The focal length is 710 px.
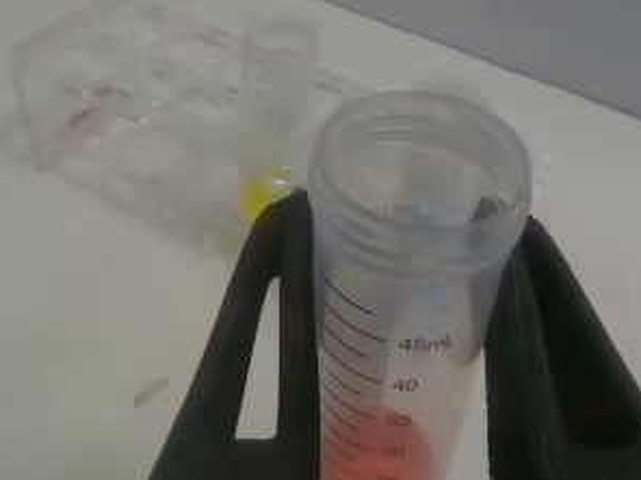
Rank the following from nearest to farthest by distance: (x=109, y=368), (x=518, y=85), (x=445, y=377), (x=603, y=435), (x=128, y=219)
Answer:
(x=603, y=435) → (x=445, y=377) → (x=109, y=368) → (x=128, y=219) → (x=518, y=85)

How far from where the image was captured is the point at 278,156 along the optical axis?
0.307 m

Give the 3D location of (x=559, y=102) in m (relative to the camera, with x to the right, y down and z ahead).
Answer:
(0.162, -0.093, 0.473)

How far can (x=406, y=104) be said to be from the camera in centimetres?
12.1

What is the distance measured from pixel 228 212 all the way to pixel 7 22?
0.246 meters

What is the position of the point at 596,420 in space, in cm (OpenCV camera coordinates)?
(3.3, 2.2, 8.3)

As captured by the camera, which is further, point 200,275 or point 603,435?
point 200,275

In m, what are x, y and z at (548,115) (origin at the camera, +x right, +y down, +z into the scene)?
(0.151, -0.082, 0.462)

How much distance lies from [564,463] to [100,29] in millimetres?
483

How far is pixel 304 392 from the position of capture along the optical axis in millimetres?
88

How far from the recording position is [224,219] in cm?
36.3

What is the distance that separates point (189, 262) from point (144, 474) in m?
0.111

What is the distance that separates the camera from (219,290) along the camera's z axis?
339 millimetres

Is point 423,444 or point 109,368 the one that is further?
point 109,368

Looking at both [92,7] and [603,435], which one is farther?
[92,7]

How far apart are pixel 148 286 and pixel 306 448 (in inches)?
10.63

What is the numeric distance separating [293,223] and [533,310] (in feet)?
0.137

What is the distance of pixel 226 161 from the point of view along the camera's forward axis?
374mm

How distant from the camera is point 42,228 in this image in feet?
1.176

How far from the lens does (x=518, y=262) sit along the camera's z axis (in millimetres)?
107

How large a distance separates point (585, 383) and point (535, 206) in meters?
0.327

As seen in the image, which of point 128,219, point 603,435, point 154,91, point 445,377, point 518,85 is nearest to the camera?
point 603,435

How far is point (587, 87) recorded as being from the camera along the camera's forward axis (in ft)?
1.550
